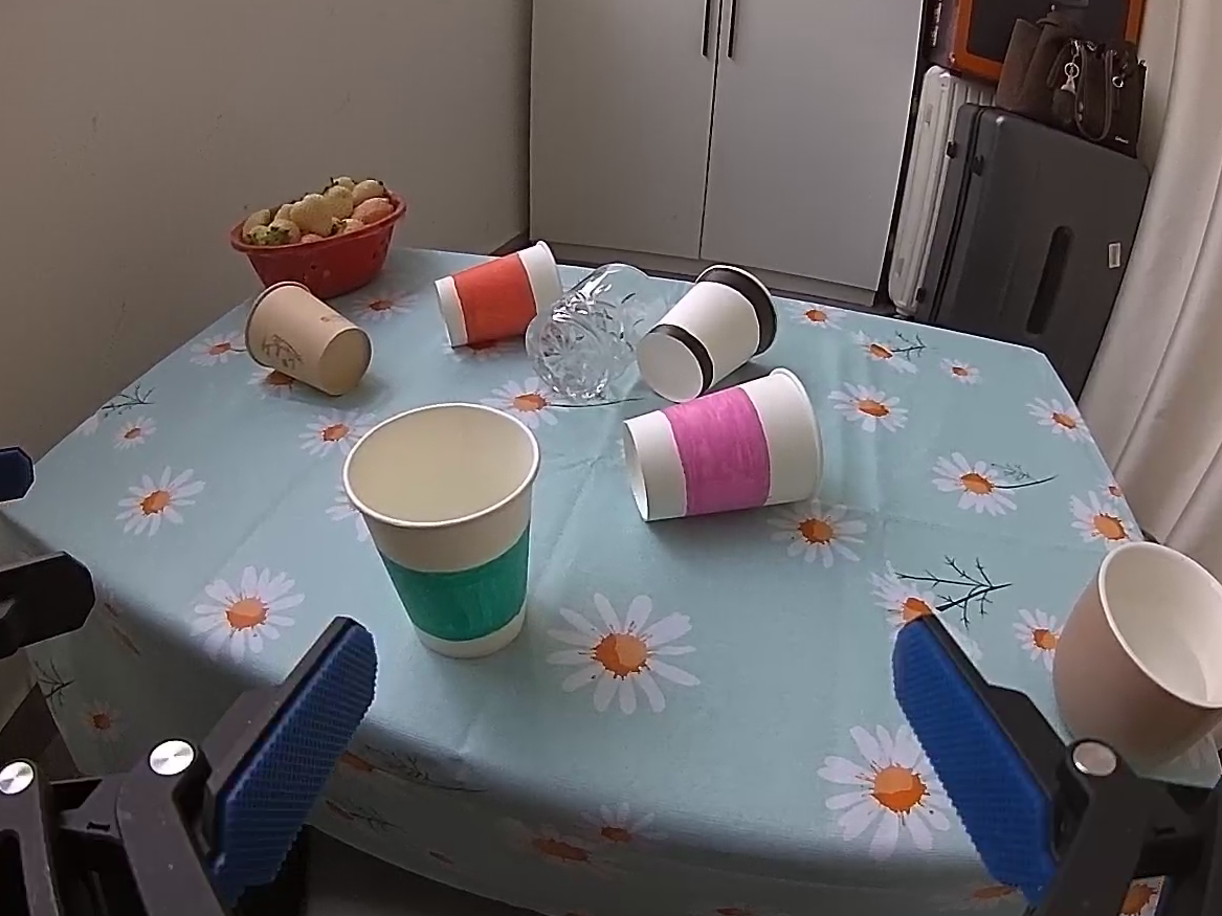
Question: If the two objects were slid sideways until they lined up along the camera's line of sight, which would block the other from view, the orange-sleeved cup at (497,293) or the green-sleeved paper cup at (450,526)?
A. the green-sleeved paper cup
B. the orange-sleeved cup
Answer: A

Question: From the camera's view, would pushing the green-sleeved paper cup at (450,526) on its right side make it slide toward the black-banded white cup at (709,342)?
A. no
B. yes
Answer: A

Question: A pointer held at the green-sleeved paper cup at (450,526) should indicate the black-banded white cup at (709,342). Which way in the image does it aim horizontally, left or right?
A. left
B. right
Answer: B

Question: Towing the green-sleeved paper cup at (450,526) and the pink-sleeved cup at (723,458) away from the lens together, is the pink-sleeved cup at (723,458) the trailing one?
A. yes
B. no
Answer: B

